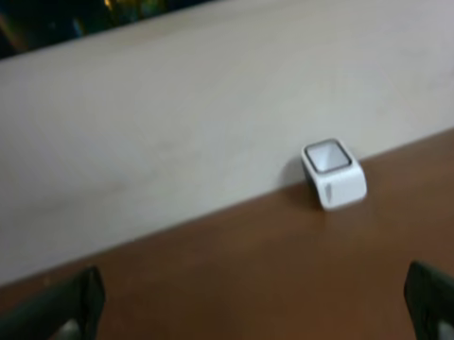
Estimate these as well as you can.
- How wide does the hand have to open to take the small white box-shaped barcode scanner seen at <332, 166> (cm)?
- 9.5 centimeters
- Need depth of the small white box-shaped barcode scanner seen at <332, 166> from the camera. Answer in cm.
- 57.9 centimeters
